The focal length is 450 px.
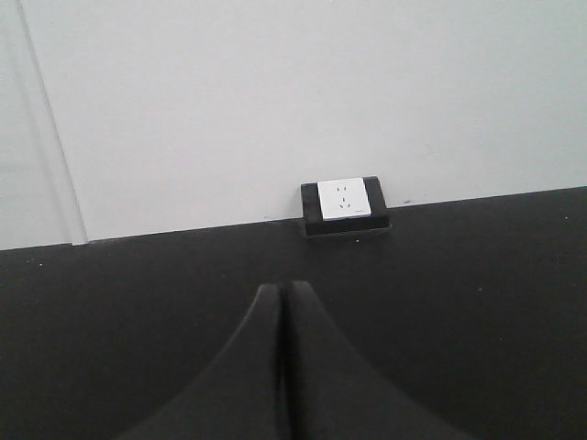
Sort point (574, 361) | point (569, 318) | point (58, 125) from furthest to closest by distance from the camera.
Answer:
point (58, 125) > point (569, 318) > point (574, 361)

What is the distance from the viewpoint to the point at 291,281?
64.8 centimetres

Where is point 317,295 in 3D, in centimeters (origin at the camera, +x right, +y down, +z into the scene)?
(4.6, 13.1, 60.7)

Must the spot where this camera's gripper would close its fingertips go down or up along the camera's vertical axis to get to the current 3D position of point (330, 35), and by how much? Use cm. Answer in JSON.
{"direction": "up", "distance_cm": 30.5}

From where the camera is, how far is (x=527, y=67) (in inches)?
30.82

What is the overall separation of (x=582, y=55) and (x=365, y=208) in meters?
0.457

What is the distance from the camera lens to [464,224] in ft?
2.507

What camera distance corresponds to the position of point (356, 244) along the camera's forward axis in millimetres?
736

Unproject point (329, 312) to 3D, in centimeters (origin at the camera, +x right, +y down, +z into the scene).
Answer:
(5.8, 14.3, 56.9)

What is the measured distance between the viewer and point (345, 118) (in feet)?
2.647

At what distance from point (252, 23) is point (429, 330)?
0.544 m

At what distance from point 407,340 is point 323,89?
45.6cm

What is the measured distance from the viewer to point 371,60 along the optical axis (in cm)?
77.1

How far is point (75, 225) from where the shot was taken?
2.795 feet

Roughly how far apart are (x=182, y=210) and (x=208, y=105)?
0.208 meters

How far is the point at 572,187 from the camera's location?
2.841 ft

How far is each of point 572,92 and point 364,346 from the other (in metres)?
0.629

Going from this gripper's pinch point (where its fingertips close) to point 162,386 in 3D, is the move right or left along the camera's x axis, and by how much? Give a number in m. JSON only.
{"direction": "left", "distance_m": 0.128}

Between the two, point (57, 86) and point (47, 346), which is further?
point (57, 86)

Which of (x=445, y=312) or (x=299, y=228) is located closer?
(x=445, y=312)

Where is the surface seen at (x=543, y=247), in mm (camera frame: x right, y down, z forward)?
(382, 71, 666)

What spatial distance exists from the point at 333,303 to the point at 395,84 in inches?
16.31

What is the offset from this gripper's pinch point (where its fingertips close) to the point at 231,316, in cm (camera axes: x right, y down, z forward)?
(-6.8, 12.2, 46.2)

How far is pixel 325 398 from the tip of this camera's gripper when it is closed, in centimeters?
5.4

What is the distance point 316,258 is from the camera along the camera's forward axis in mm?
703

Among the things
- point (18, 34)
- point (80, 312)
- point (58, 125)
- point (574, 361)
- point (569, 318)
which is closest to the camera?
point (574, 361)
